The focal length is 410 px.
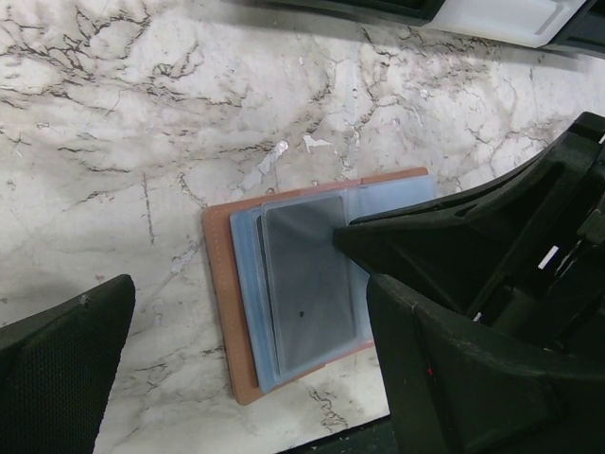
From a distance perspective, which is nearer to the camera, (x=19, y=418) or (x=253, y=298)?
(x=19, y=418)

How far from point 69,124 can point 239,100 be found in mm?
81

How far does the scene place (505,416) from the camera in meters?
0.068

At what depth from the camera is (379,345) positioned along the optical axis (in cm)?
13.8

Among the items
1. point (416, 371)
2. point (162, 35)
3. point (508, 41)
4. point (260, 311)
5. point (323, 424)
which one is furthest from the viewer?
point (508, 41)

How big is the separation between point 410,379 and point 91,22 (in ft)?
0.596

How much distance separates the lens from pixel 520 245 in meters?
0.153

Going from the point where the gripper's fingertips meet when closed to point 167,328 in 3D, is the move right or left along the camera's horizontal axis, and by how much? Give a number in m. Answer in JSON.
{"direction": "left", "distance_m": 0.045}

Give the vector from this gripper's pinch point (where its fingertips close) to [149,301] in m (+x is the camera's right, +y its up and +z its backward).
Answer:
(-0.052, -0.014, -0.037)

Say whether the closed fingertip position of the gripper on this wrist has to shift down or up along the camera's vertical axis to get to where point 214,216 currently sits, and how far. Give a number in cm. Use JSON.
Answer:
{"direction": "up", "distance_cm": 2.6}

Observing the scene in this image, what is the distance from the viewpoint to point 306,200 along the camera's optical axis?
221 millimetres

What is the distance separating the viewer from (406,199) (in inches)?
10.48

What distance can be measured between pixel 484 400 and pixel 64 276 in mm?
160

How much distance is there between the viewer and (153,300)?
0.610 feet

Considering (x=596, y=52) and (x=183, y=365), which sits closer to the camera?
(x=183, y=365)

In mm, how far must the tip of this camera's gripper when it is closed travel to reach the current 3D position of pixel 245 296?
57

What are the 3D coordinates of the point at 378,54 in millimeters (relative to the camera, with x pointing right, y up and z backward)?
(46, 106, -257)

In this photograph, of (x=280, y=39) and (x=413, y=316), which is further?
(x=280, y=39)

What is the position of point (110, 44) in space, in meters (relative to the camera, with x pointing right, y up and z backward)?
(-0.083, 0.078, -0.171)

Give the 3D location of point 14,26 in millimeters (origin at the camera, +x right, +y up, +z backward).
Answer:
(-112, 78, -151)

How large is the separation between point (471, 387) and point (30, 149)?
0.171 meters

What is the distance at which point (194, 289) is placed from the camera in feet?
0.646

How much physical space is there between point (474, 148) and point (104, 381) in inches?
11.43

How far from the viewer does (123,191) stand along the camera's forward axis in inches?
6.94

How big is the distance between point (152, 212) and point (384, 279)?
4.29 inches

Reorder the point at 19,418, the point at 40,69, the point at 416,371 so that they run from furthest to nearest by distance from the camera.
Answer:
the point at 40,69
the point at 416,371
the point at 19,418

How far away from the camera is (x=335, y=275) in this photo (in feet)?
0.768
